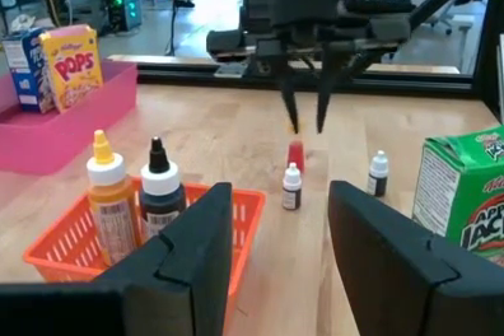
In a Ken Burns effect going from the yellow bottle seen at (x=106, y=196) to the white-capped dark bottle seen at (x=293, y=192), does the view drift left or right?
(1) right
(2) left
(1)
Turn the picture upside down. Is the white-capped dark bottle seen at (x=293, y=192) now to the right or left of the yellow bottle seen at (x=106, y=196)?
(1) right
(2) left
(2)
